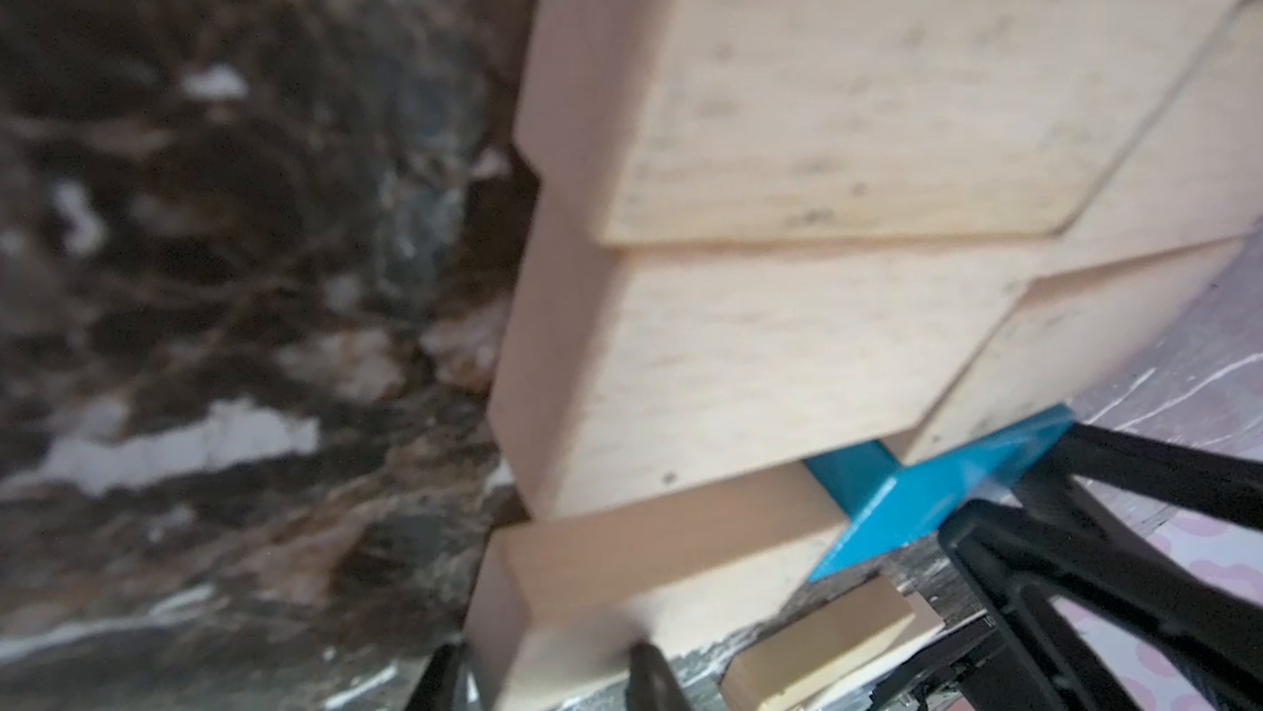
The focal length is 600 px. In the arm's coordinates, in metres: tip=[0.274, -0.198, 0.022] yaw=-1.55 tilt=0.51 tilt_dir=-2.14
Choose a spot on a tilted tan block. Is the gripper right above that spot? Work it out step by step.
Tilted tan block: pixel (639, 573)
Where the gripper would land: (550, 679)
Error right in the image ≈ 0.013 m
Error up in the image ≈ 0.025 m
Image right, in the arm's axes = (cos(yaw), sin(yaw)) = (cos(-1.55), sin(-1.55)) = (0.021, -1.000)
Image up, in the arm's axes = (-sin(yaw), cos(yaw)) = (1.000, 0.021)
Move = error right × image right + error up × image up = 0.013 × (0.021, -1.000) + 0.025 × (1.000, 0.021) = (0.025, -0.012) m
Target = tip + move = (0.274, -0.198) + (0.025, -0.012) = (0.299, -0.210) m
Distance to move = √(0.025² + (-0.012)²) = 0.028 m
Lined up (within 0.02 m)? 0.028 ≥ 0.02, so no
